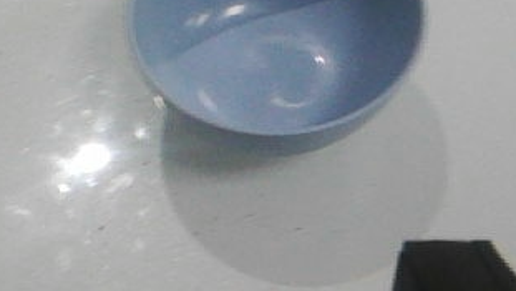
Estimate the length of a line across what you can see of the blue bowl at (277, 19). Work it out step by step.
Real span ≈ 13.2 cm
Edges: (130, 20), (422, 20)
Span in pixels = 422 - 130 = 292 px
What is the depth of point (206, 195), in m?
0.382
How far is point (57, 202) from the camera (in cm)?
38.3
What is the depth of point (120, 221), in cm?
37.6
